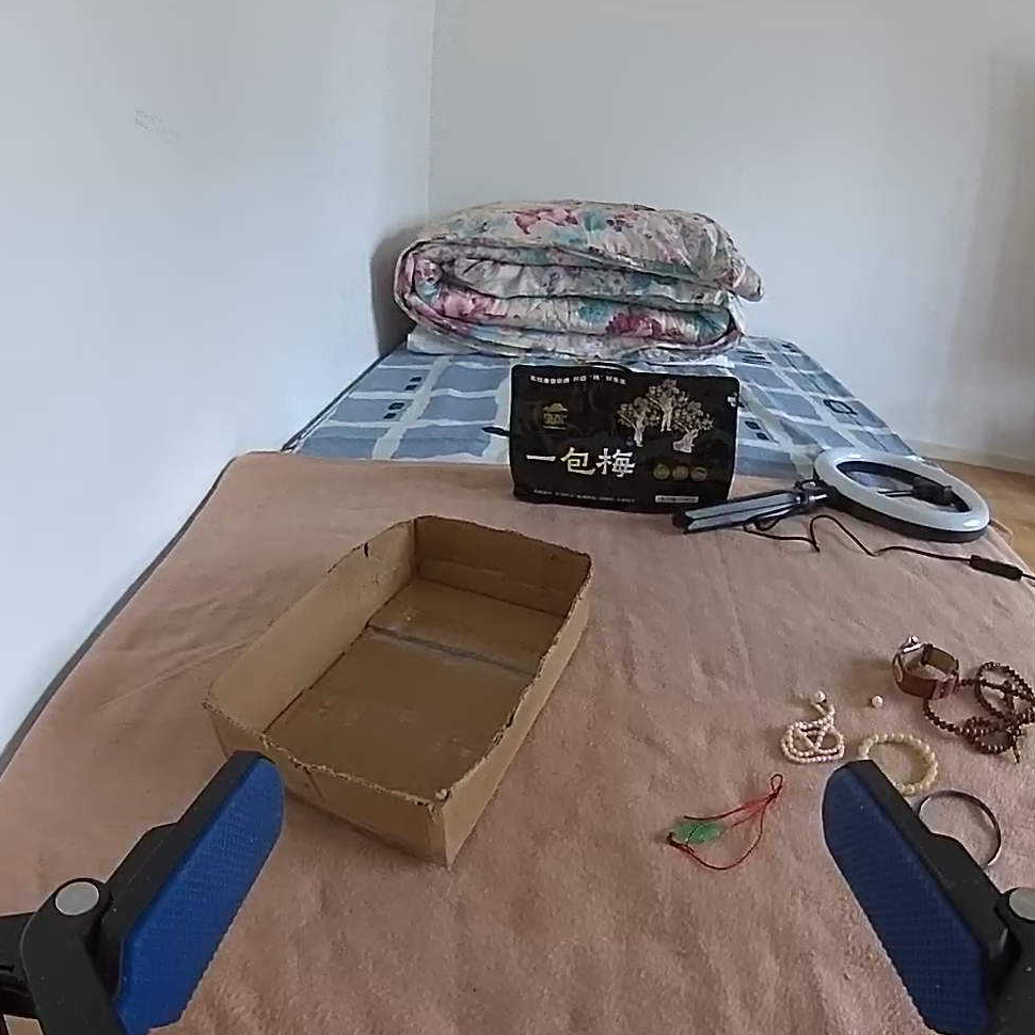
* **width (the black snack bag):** 0.146 m
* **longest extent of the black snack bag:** 0.235 m
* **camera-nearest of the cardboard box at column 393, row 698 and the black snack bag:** the cardboard box
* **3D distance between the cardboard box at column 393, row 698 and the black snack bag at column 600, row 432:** 0.362 m
